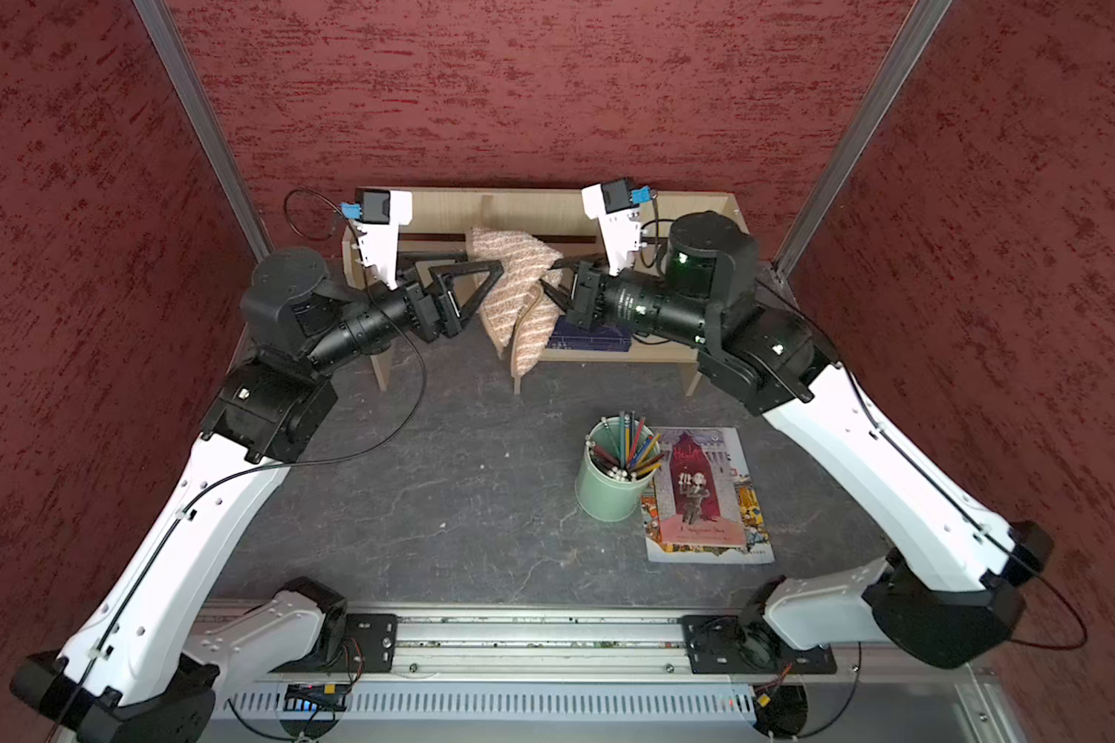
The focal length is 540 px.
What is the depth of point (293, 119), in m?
1.000
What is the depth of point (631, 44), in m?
0.884
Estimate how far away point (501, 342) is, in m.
0.582
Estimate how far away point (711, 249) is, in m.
0.430
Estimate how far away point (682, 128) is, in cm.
100.6
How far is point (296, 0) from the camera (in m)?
0.834
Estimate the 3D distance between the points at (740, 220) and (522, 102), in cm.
42.9
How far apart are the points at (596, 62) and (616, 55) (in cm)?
3.5
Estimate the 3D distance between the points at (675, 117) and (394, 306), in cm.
72.9
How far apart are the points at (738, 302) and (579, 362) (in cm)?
61.4
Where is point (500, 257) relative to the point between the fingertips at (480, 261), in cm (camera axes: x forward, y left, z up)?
1.2, -2.0, 0.5
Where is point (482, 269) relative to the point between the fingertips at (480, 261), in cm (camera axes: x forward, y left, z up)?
-4.7, -0.3, -1.2
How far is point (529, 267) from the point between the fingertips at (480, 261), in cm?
5.2
